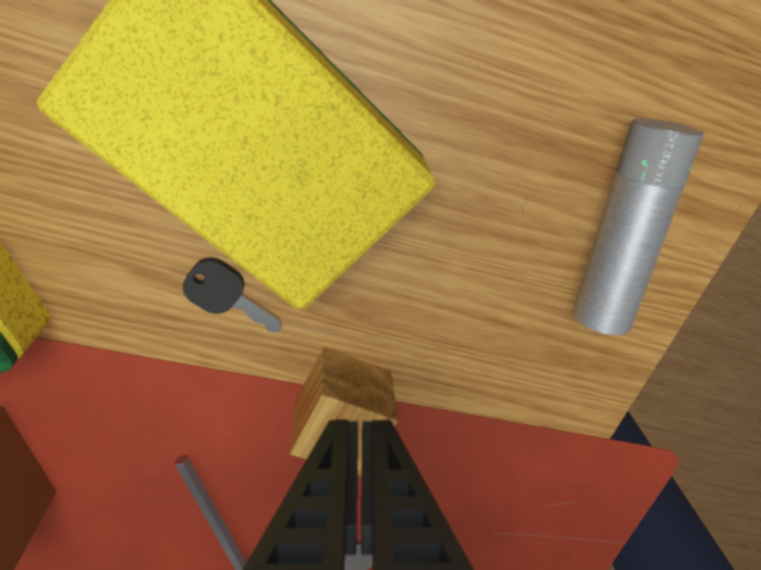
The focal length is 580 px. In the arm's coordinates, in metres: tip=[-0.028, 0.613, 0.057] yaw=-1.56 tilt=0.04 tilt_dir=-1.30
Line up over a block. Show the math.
Block: pixel (340, 398)
Where the gripper would land: (352, 283)
Offset right in the picture ≈ -0.005 m
Offset up in the picture ≈ -0.029 m
Picture right, in the arm's axes = (cos(yaw), sin(yaw)) = (cos(-1.56), sin(-1.56)) = (0.011, -1.000)
Picture up, in the arm's axes = (-sin(yaw), cos(yaw)) = (1.000, 0.011)
Move = offset right * picture right + offset up * picture up = -0.005 * (0.011, -1.000) + (-0.029) * (1.000, 0.011) = (-0.029, 0.005) m
New position = tip + move = (-0.028, 0.613) + (-0.029, 0.005) = (-0.057, 0.618) m
Length of the move = sqrt((-0.029)^2 + 0.005^2) = 0.029 m
Already lined up (within 0.02 m)? 0.029 >= 0.02, so no
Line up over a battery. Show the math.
Battery: pixel (635, 222)
Where the gripper would land: (352, 283)
Offset right in the picture ≈ 0.088 m
Offset up in the picture ≈ 0.031 m
Picture right, in the arm's axes = (cos(yaw), sin(yaw)) = (cos(-1.56), sin(-1.56)) = (0.011, -1.000)
Picture up, in the arm's axes = (-sin(yaw), cos(yaw)) = (1.000, 0.011)
Move = offset right * picture right + offset up * picture up = 0.088 * (0.011, -1.000) + 0.031 * (1.000, 0.011) = (0.032, -0.088) m
New position = tip + move = (-0.028, 0.613) + (0.032, -0.088) = (0.004, 0.525) m
Length of the move = sqrt(0.032^2 + (-0.088)^2) = 0.094 m
Already lined up (within 0.02 m)? 0.094 >= 0.02, so no
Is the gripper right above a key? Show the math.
Key: pixel (225, 292)
Where the gripper would land: (352, 283)
Offset right in the picture ≈ -0.045 m
Offset up in the picture ≈ -0.002 m
Picture right, in the arm's axes = (cos(yaw), sin(yaw)) = (cos(-1.56), sin(-1.56)) = (0.011, -1.000)
Picture up, in the arm's axes = (-sin(yaw), cos(yaw)) = (1.000, 0.011)
Move = offset right * picture right + offset up * picture up = -0.045 * (0.011, -1.000) + (-0.002) * (1.000, 0.011) = (-0.002, 0.045) m
New position = tip + move = (-0.028, 0.613) + (-0.002, 0.045) = (-0.030, 0.658) m
Length of the move = sqrt((-0.002)^2 + 0.045^2) = 0.045 m
Lined up (within 0.02 m)? 0.045 >= 0.02, so no
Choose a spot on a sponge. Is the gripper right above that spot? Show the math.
Sponge: pixel (240, 134)
Where the gripper would land: (352, 283)
Offset right in the picture ≈ -0.030 m
Offset up in the picture ≈ 0.060 m
Picture right, in the arm's axes = (cos(yaw), sin(yaw)) = (cos(-1.56), sin(-1.56)) = (0.011, -1.000)
Picture up, in the arm's axes = (-sin(yaw), cos(yaw)) = (1.000, 0.011)
Move = offset right * picture right + offset up * picture up = -0.030 * (0.011, -1.000) + 0.060 * (1.000, 0.011) = (0.060, 0.031) m
New position = tip + move = (-0.028, 0.613) + (0.060, 0.031) = (0.032, 0.644) m
Length of the move = sqrt(0.060^2 + 0.031^2) = 0.068 m
Lined up (within 0.02 m)? 0.068 >= 0.02, so no
